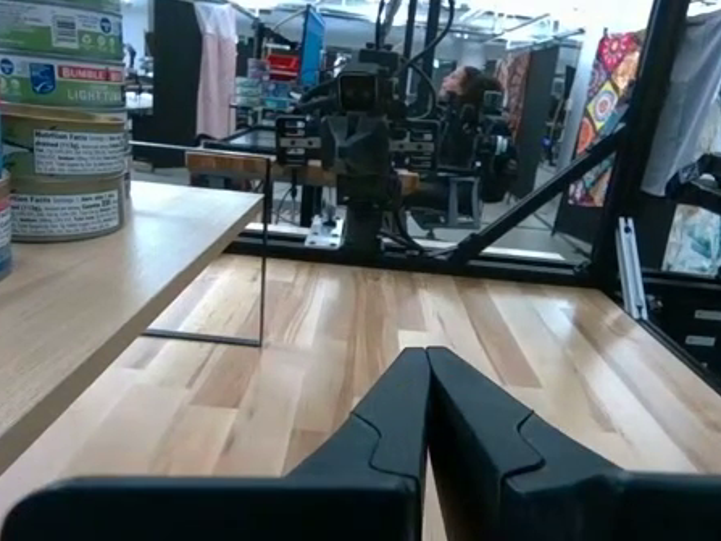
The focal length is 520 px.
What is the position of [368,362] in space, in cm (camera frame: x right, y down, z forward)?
(0.8, 8.8, 49.8)

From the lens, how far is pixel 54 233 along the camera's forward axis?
28.4 centimetres

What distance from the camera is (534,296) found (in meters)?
0.72

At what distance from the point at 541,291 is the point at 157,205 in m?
0.55

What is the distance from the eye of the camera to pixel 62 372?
0.17 meters

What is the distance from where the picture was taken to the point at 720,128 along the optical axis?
2.90 metres

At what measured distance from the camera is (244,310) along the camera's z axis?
0.59m

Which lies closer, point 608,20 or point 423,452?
point 423,452

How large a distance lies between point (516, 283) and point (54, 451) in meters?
0.61

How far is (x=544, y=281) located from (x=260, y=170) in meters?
1.31

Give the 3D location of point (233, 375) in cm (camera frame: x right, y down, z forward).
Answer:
(-11.0, 9.1, 45.5)

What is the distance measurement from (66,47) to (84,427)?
253mm

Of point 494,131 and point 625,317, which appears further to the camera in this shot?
point 494,131

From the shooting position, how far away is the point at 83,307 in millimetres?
216

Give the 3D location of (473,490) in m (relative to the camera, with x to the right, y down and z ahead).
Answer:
(0.015, 0.030, 0.069)

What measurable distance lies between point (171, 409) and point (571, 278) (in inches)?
23.62

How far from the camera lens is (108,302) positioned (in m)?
0.22

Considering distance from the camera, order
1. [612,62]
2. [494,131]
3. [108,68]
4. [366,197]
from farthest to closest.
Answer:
[612,62] → [494,131] → [366,197] → [108,68]

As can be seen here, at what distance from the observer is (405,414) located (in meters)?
0.07

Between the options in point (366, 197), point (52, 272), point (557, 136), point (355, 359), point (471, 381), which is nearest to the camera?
point (471, 381)

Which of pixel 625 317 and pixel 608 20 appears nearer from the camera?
pixel 625 317

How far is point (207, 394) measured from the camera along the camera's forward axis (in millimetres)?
424

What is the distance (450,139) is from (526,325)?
1570 millimetres
